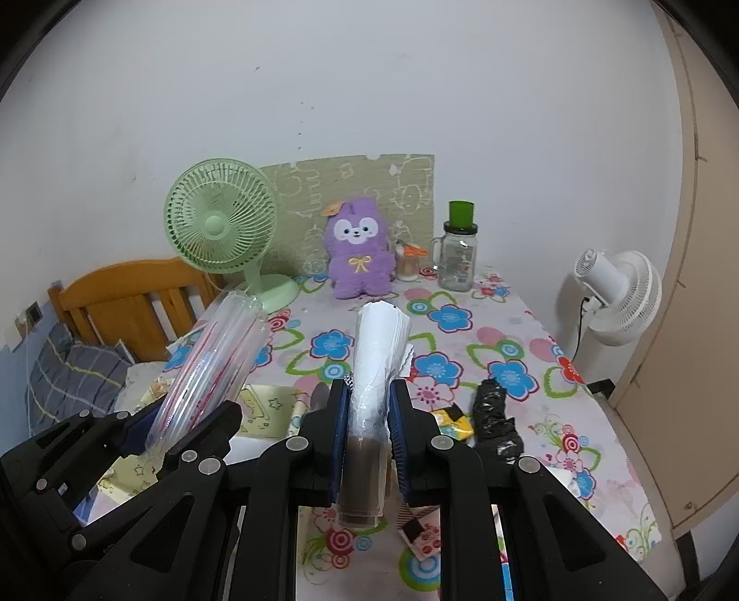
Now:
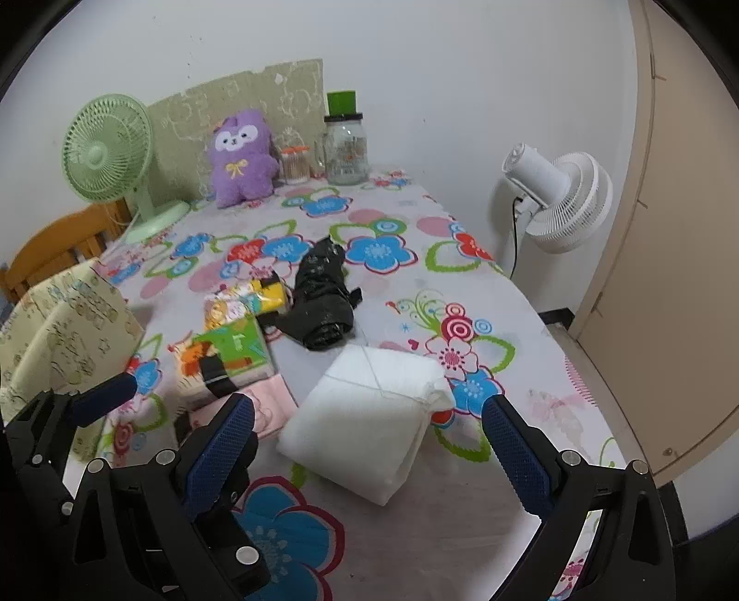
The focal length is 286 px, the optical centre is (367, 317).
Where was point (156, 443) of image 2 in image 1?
[387, 543]
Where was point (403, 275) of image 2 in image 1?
[533, 401]
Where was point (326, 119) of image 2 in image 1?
[446, 228]
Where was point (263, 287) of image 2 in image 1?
[454, 419]
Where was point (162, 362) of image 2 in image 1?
hidden
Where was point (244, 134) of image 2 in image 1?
[365, 228]
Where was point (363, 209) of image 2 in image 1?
[485, 327]
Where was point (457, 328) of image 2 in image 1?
[570, 444]
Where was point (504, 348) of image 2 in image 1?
[595, 454]
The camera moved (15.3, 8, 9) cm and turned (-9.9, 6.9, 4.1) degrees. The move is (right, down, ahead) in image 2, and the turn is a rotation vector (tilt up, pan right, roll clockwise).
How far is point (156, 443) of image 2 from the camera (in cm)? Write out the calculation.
In image 1: (387, 543)
Lens distortion: too large to triangulate
Depth by eye: about 14.7 cm
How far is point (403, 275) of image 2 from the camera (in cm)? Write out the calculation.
In image 1: (533, 401)
Lens distortion: too large to triangulate
Depth by eye: about 27.2 cm
